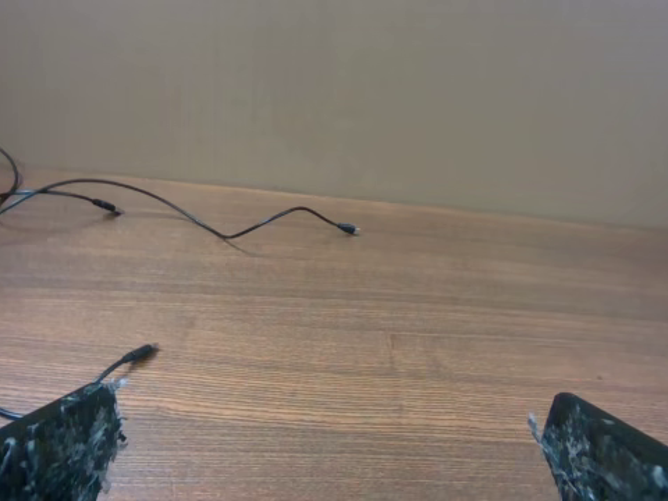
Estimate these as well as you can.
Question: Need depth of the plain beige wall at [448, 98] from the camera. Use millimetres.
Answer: 568

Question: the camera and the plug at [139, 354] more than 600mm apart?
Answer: No

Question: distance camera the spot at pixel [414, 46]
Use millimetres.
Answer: 538

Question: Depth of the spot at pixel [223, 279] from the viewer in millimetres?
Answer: 428

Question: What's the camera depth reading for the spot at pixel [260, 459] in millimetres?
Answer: 271

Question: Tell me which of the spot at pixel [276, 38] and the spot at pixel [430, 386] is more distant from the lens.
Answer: spot at pixel [276, 38]

